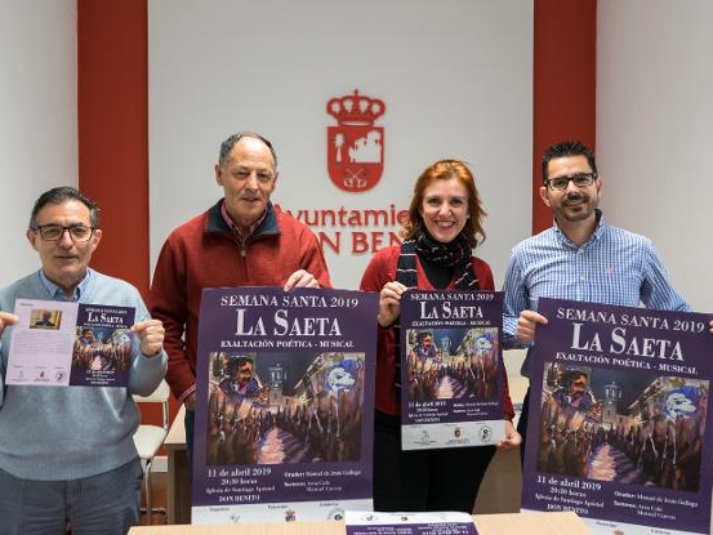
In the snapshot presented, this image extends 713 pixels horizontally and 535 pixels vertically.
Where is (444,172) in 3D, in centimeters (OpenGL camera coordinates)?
(27, 30, -225)

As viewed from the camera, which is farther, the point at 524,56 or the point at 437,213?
the point at 524,56

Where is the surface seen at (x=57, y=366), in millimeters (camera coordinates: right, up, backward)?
(-743, -246, -1785)

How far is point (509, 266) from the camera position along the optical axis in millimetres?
2372

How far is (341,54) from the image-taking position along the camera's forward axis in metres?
4.32

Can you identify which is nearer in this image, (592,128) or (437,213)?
(437,213)

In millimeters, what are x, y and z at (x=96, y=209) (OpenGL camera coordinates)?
(-721, 161, -1990)

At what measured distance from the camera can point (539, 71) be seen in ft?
14.8

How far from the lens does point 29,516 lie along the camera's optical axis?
6.13 feet

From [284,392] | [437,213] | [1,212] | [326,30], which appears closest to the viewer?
[284,392]

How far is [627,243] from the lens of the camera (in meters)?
2.22

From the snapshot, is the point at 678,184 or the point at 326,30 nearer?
the point at 678,184

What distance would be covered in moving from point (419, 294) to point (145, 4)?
3.25m

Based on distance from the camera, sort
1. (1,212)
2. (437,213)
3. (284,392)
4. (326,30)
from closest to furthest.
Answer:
1. (284,392)
2. (437,213)
3. (1,212)
4. (326,30)

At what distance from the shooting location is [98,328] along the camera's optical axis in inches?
71.5

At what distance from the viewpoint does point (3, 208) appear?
331 cm

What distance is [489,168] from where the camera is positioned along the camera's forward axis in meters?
4.41

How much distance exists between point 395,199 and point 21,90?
2.13 meters

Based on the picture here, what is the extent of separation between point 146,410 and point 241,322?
9.78ft

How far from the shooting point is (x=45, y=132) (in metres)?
3.85

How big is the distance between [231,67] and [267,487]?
315cm

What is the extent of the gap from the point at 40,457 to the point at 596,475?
1.40 meters

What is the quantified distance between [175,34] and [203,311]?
9.98 ft
